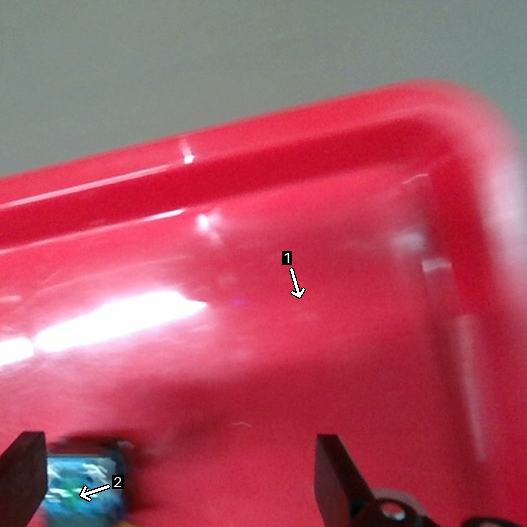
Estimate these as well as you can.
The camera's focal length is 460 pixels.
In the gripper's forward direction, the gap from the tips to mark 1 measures 53 mm.
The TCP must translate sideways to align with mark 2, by 43 mm left.
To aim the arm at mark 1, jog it 52 mm right and 54 mm up.
